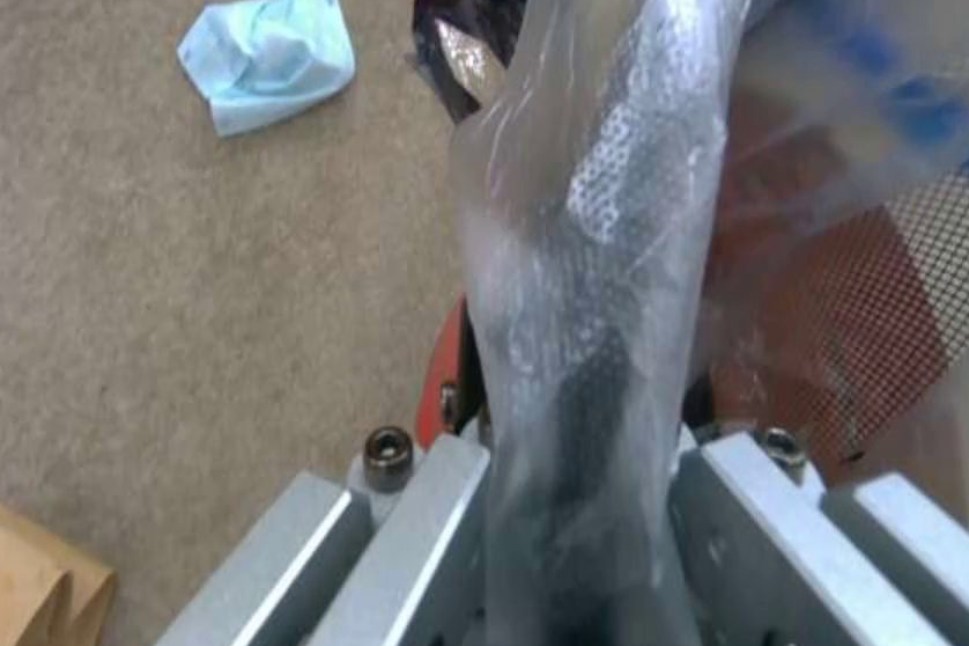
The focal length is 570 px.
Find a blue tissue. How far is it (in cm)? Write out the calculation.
Pixel: (267, 58)
Edge pixels: (188, 80), (348, 33)
Size in the image = √((348 - 188)² + (80 - 33)²) = 167 px
Actual size ≈ 12.3 cm
Distance = focal length · actual size / size in the image = 570 · 12.3 / 167 = 42.0 cm
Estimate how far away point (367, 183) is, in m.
0.427
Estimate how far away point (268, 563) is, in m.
0.072
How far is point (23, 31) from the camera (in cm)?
42.4
